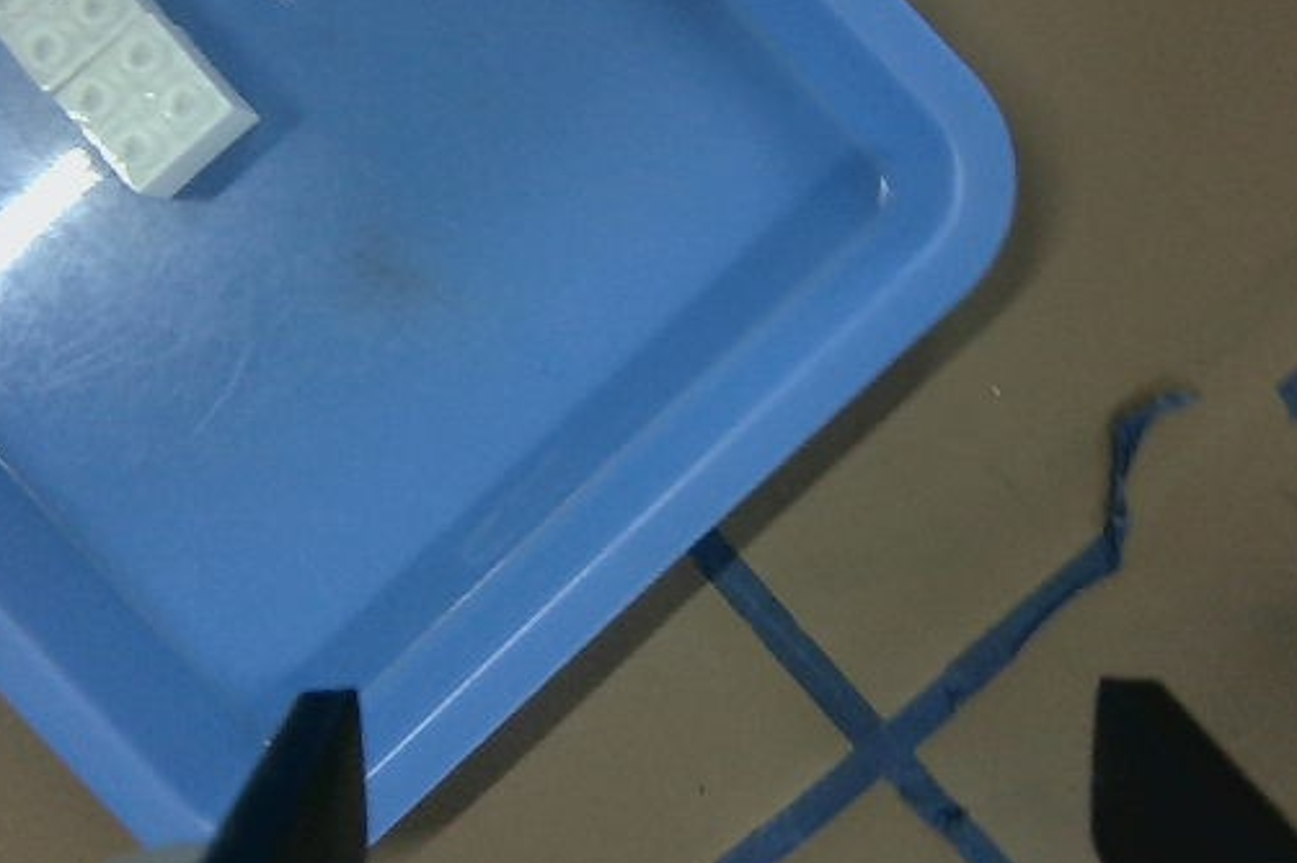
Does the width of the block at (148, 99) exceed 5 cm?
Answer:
nope
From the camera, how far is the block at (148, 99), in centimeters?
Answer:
roughly 30.8 cm
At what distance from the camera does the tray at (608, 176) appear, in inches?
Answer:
roughly 12.6 in
